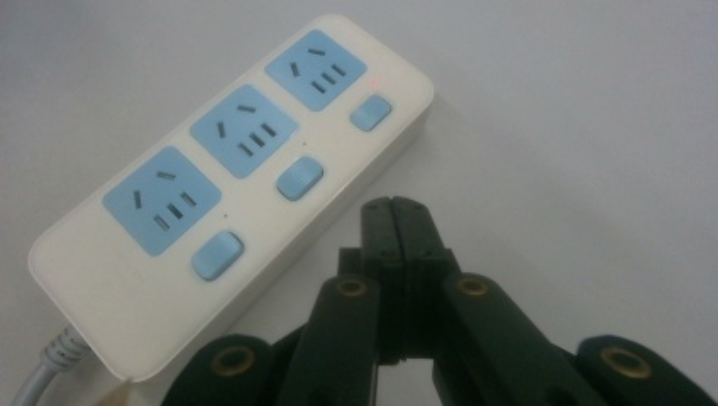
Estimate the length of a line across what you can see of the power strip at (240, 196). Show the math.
Actual size ≈ 16.5 cm
Opposite edges: (77, 327), (407, 63)
Apparent size = sqrt((407 - 77)^2 + (327 - 63)^2) = 423 px
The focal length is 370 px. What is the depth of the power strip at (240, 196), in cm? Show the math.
Depth = focal length * actual size / apparent size = 370 * 16.5 / 423 = 14.4 cm
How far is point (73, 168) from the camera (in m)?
0.177
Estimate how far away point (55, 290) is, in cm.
12.9
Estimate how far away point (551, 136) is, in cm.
19.0
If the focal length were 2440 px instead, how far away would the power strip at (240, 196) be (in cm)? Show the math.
Depth = focal length * actual size / apparent size = 2440 * 16.5 / 423 = 95.2 cm
